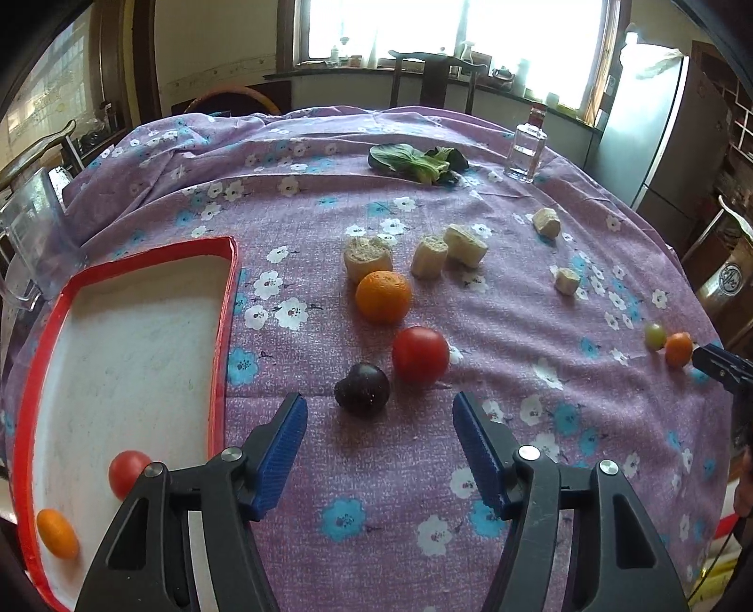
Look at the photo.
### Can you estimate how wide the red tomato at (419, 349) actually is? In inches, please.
1.2 in

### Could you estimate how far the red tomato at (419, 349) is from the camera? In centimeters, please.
15.2 cm

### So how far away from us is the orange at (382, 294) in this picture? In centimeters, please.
17.3 cm

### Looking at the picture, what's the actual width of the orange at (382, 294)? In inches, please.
1.4 in

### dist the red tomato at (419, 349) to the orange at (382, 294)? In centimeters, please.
4.2 cm

